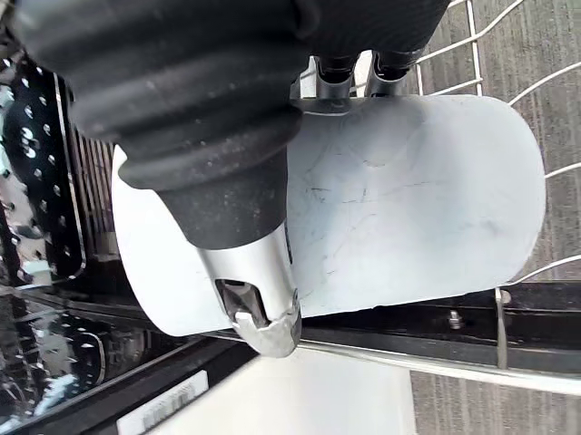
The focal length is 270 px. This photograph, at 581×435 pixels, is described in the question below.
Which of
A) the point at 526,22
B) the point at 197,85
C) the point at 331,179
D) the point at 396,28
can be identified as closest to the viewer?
the point at 197,85

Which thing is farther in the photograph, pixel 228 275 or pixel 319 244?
pixel 319 244

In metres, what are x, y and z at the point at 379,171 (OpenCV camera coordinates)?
(0.031, -0.018, 0.090)

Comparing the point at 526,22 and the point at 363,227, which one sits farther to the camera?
the point at 526,22

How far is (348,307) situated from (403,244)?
3.1 cm

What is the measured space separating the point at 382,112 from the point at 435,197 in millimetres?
34

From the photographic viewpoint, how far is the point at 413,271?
0.318 feet

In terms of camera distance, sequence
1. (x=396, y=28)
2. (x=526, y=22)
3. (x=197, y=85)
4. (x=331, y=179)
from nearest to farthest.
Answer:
(x=197, y=85)
(x=396, y=28)
(x=331, y=179)
(x=526, y=22)

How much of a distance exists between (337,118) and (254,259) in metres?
0.056

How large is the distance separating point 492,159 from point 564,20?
25.30 inches

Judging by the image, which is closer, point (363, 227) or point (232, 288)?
point (232, 288)

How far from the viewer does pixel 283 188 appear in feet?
0.212

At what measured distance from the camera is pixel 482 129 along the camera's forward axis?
0.316 ft

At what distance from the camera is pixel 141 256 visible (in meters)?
0.088

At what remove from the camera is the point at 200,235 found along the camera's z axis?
6.3 centimetres

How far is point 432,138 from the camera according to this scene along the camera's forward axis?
0.303ft

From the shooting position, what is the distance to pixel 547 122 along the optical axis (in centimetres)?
48.1

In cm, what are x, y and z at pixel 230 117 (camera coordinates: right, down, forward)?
(-1.0, -2.0, 5.0)

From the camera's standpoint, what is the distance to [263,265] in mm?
66

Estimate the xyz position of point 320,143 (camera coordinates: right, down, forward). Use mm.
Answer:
(11, -26, 87)

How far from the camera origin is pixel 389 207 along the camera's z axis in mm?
91

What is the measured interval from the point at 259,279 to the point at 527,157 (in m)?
0.105

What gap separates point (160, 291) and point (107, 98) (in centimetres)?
6.4
